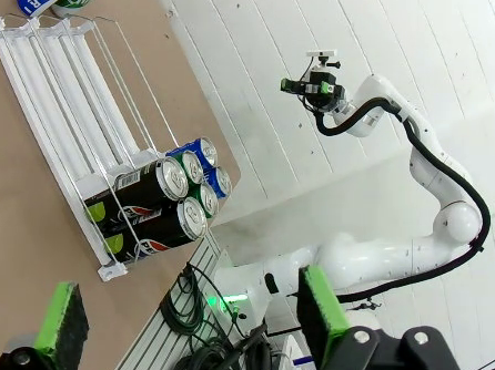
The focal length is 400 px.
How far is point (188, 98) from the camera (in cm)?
102.8
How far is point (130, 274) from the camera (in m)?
0.57
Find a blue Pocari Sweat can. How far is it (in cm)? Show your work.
Location: (216, 177)
Edge pixels: (211, 170), (229, 194)
Size in the image = √((229 - 211)² + (194 - 170)²) = 30 px
Real size ≈ 5.0 cm
Depth = focal length · real size / size in the image = 400 · 5.0 / 30 = 66.7 cm
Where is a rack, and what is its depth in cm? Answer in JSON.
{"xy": [88, 144], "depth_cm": 59.0}
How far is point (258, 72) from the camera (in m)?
2.04
